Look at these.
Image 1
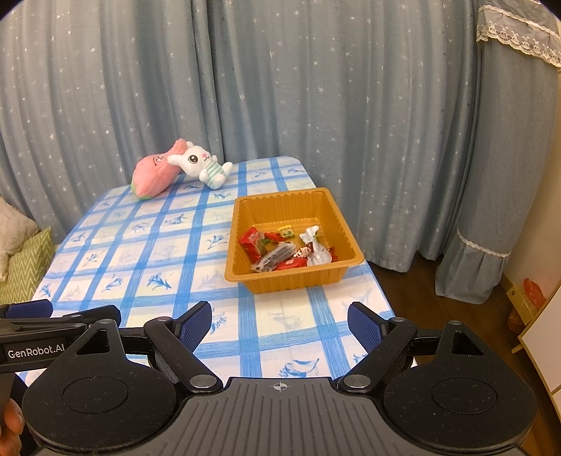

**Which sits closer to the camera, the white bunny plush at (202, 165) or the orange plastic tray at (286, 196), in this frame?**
the orange plastic tray

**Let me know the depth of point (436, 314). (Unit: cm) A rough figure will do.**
118 cm

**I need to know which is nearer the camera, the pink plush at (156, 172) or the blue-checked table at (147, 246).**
the blue-checked table

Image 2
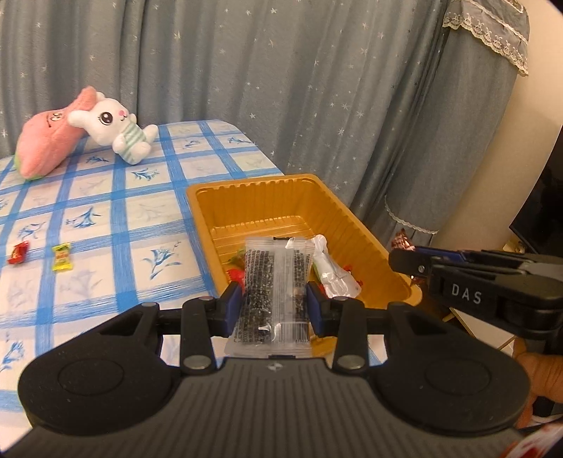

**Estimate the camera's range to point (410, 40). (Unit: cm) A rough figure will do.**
82 cm

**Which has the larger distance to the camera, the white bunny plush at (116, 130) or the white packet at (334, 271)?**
the white bunny plush

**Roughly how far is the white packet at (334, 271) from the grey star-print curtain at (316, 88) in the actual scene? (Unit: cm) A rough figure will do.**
85 cm

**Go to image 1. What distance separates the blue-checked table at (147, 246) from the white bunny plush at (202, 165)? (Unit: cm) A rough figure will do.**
30 cm

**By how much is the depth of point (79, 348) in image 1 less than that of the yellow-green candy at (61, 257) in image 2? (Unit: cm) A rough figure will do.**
21 cm

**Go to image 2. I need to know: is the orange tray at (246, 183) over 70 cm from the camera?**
no

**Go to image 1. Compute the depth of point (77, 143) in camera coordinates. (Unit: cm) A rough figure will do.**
82 cm

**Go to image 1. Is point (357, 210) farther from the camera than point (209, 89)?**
yes

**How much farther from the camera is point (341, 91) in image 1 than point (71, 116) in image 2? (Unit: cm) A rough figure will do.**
52 cm

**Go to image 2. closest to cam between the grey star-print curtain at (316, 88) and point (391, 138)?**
the grey star-print curtain at (316, 88)

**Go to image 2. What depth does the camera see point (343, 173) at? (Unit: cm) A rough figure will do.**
117 cm

